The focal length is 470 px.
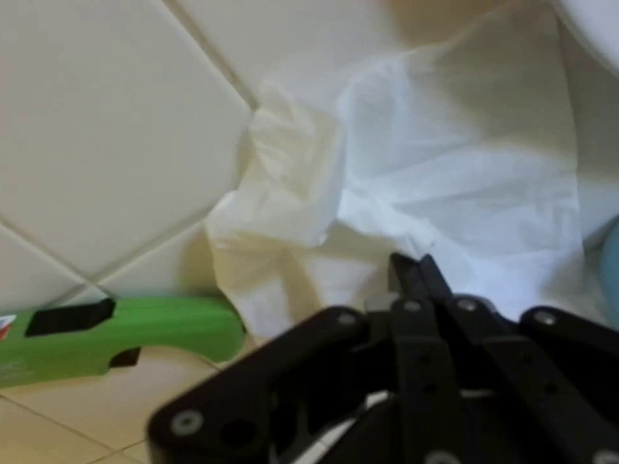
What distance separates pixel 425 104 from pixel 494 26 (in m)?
0.031

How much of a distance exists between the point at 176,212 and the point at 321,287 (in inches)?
2.51

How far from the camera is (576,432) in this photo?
73mm

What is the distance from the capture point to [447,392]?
0.282 ft

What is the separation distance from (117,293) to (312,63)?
137 millimetres

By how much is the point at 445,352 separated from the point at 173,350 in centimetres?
18.1

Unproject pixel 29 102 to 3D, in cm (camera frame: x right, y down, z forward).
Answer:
(-9.1, -4.2, 15.9)

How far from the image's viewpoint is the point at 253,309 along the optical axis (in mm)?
203

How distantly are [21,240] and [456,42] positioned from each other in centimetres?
18.1

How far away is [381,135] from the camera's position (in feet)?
0.529

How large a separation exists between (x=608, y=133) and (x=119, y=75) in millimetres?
168

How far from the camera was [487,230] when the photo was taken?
184 millimetres

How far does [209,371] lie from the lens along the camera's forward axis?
257mm

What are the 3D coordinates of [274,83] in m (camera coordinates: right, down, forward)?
(-0.011, -0.048, 0.154)

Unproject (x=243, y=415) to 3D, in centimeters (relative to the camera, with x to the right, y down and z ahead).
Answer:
(-1.2, 3.4, 8.9)

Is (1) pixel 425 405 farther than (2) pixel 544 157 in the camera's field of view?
No

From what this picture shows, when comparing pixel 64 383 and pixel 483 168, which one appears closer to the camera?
pixel 483 168

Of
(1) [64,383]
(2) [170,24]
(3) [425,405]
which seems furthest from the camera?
(1) [64,383]

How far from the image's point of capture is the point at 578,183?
17.8cm

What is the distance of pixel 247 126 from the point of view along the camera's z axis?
16.4 cm

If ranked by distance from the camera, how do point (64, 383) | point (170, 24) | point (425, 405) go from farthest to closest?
point (64, 383), point (170, 24), point (425, 405)

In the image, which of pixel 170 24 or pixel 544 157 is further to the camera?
pixel 544 157

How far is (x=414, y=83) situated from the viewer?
0.500ft
